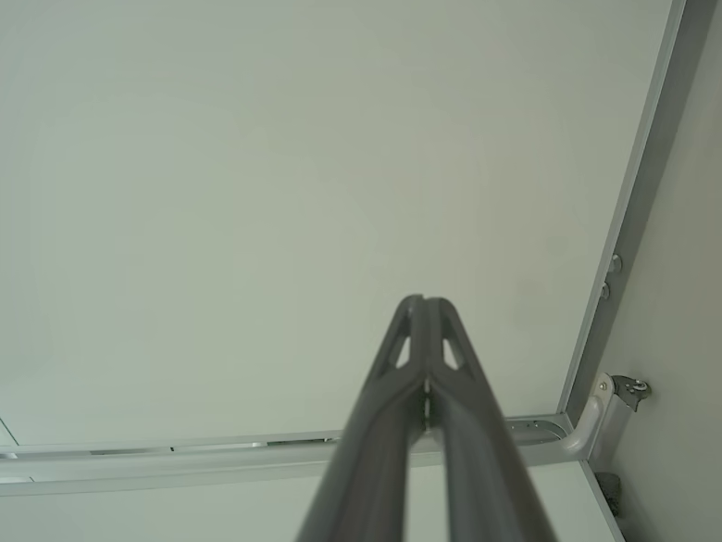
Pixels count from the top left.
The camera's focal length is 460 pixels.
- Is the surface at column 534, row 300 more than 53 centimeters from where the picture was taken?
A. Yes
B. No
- A
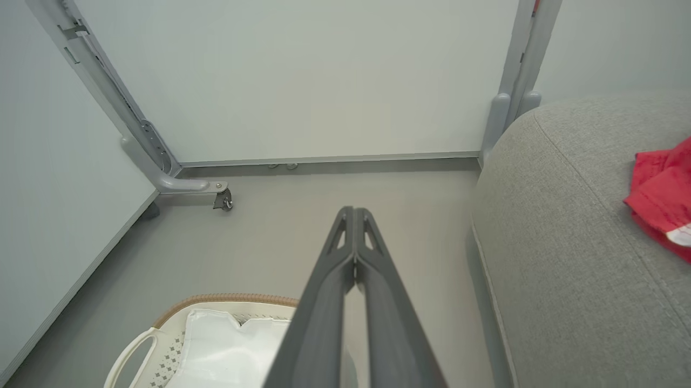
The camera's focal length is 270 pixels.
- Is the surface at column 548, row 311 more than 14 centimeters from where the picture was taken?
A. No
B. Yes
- B
